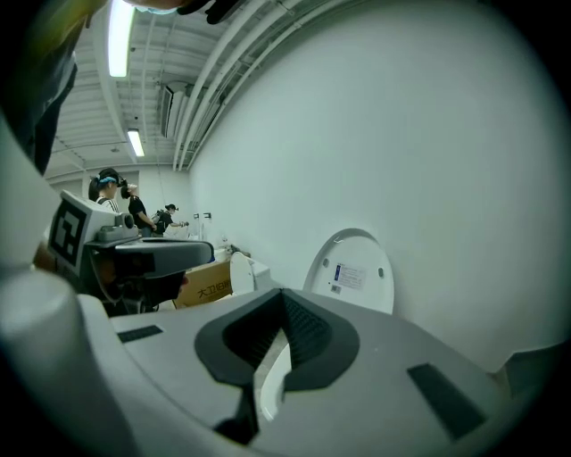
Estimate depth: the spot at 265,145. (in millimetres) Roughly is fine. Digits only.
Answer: 1026
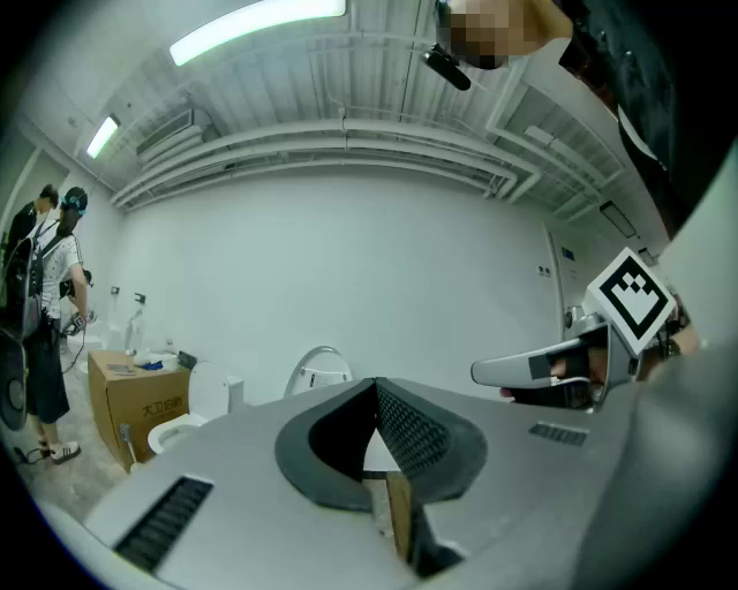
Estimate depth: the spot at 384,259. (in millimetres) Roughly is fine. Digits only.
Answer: 1288
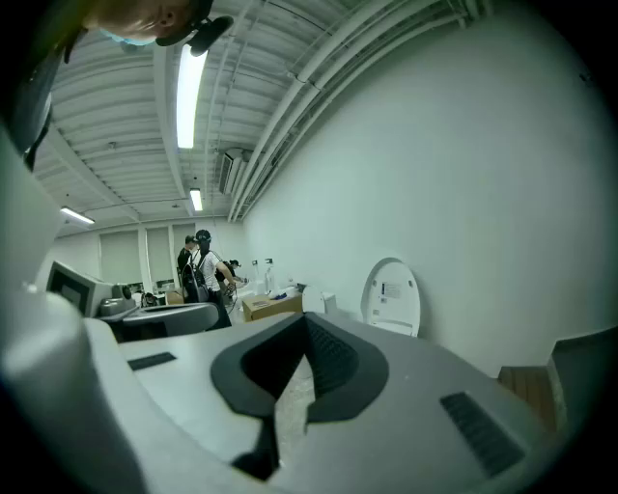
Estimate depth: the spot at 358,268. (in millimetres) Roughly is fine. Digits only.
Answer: 1255
